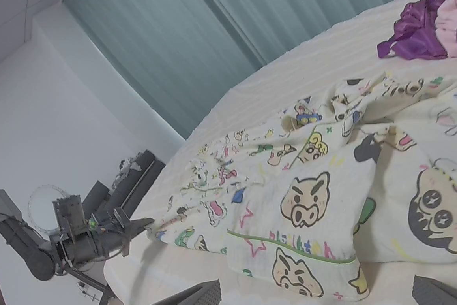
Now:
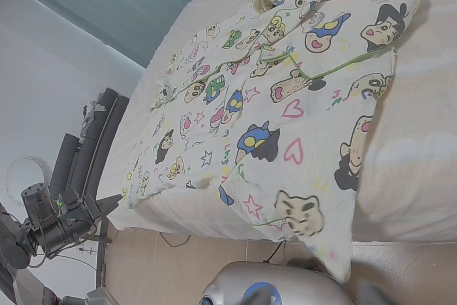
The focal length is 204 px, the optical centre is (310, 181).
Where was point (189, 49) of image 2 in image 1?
[216, 150]
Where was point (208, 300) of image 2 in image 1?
out of view
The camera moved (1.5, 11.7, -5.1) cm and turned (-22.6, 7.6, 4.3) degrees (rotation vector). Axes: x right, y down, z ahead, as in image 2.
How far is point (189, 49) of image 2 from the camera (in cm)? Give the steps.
Same point in image 1: (216, 150)
Lens distortion: too large to triangulate
Estimated depth ≈ 43.7 cm
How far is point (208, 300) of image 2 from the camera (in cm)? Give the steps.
Same point in image 1: out of view, so can't triangulate
Estimated depth ≈ 37.9 cm
